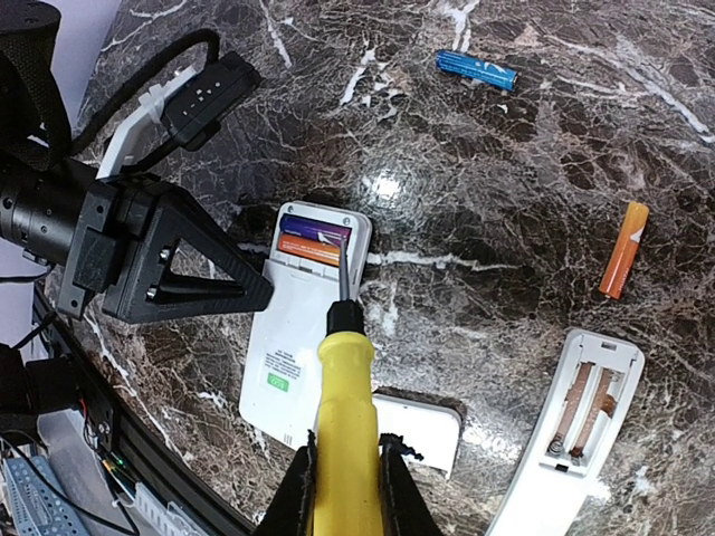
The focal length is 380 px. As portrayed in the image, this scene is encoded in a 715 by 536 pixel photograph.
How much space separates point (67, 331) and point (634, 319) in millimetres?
548

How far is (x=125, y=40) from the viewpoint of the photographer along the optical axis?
1.136ft

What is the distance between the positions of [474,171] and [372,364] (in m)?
0.112

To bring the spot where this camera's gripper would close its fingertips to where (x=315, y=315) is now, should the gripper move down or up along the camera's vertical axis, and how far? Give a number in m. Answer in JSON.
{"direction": "up", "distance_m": 0.028}

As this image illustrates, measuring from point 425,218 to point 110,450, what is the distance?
0.403m

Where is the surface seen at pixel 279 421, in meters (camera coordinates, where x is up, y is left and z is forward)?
(-0.087, 0.038, 0.205)

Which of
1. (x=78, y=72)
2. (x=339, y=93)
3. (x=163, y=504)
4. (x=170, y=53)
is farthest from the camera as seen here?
(x=78, y=72)

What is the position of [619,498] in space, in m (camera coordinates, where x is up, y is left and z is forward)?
(-0.115, -0.136, 0.133)

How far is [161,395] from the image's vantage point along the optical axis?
0.944ft

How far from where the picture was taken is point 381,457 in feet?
0.276

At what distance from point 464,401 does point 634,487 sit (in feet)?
0.343

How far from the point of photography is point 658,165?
0.131 metres

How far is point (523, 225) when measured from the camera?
16.3cm

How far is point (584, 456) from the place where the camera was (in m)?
0.131

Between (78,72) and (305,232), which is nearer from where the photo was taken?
(305,232)

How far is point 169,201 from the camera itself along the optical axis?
16.3cm

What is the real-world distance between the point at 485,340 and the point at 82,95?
55.2 cm

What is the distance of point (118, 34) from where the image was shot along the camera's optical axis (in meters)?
0.359

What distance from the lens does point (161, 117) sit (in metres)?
0.162

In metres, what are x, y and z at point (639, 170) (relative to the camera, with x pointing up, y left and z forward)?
(0.045, -0.134, 0.136)

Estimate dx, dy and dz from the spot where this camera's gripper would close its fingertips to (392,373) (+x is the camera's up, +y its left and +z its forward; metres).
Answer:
(-0.003, -0.024, 0.100)

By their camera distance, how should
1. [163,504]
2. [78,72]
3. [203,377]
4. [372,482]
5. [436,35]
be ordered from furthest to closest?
[78,72], [163,504], [203,377], [436,35], [372,482]

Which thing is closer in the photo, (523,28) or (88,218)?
(88,218)

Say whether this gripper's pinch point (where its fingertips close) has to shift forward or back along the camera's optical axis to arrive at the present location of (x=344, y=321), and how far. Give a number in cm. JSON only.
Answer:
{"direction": "forward", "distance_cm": 3.2}

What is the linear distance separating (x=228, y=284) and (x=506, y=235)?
0.148m

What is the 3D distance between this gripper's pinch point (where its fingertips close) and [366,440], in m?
0.010

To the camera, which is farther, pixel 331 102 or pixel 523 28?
pixel 331 102
